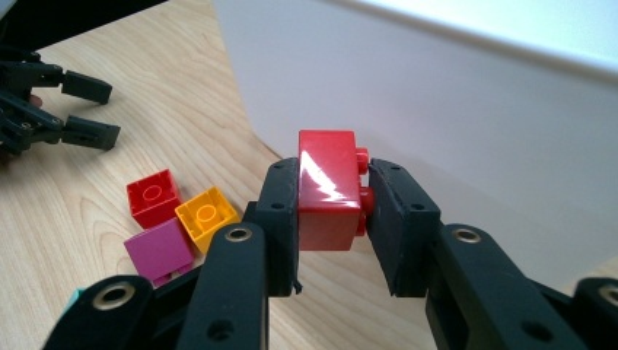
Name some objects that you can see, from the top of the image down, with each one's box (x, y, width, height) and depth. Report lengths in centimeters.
white plastic bin: [214, 0, 404, 287]; 9.5 cm
orange toy brick: [175, 187, 64, 67]; 21.2 cm
purple toy brick: [124, 217, 70, 70]; 19.0 cm

